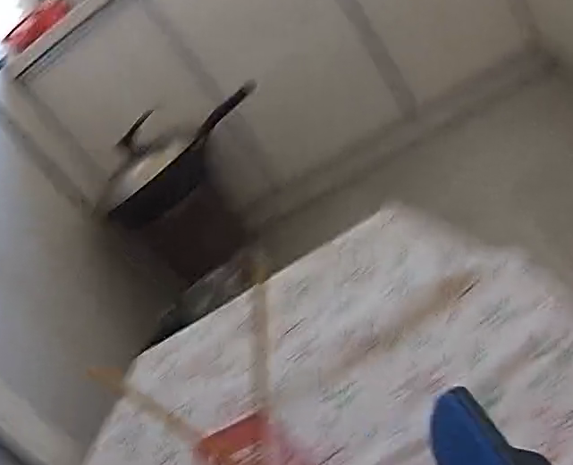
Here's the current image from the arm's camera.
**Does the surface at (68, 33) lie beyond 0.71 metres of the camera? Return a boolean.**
true

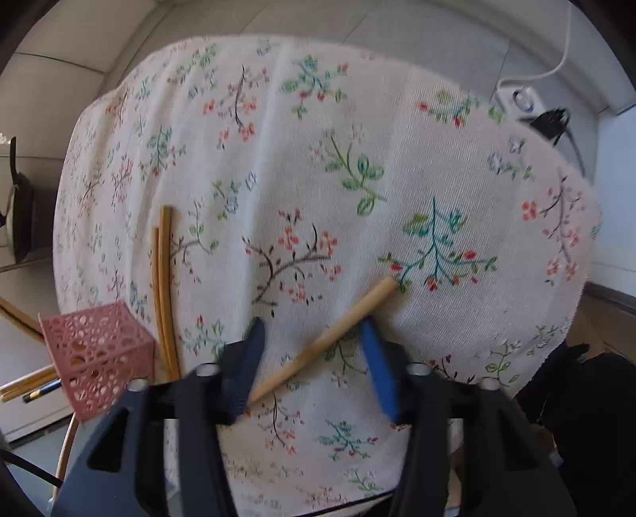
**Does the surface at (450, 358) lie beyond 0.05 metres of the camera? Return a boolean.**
true

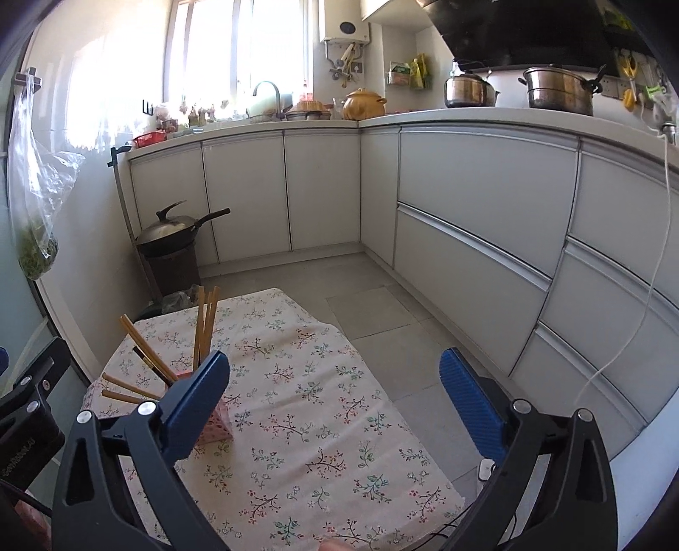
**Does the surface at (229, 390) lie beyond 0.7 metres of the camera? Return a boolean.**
false

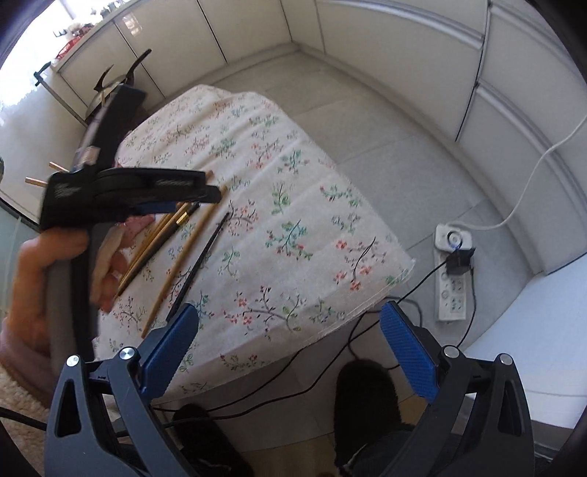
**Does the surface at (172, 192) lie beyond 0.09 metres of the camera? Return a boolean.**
true

